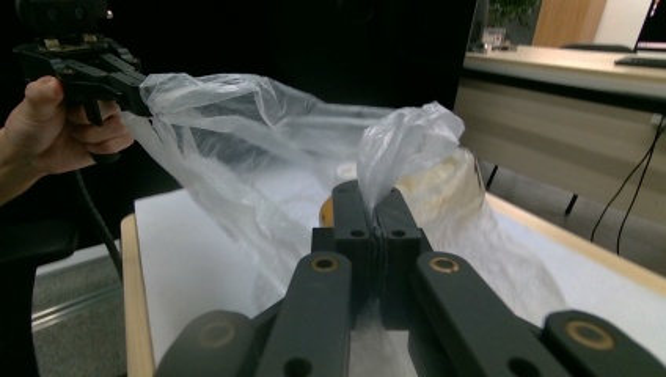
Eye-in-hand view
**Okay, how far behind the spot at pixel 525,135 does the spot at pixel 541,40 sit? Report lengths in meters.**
approximately 1.53 m

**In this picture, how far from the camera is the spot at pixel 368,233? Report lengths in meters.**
approximately 0.08 m

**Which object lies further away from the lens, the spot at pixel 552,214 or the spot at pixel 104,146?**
the spot at pixel 552,214

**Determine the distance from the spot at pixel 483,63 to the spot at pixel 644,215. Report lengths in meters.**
approximately 0.85 m

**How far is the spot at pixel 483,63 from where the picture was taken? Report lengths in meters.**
approximately 1.46 m

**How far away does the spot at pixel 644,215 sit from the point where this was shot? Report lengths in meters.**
approximately 1.27 m

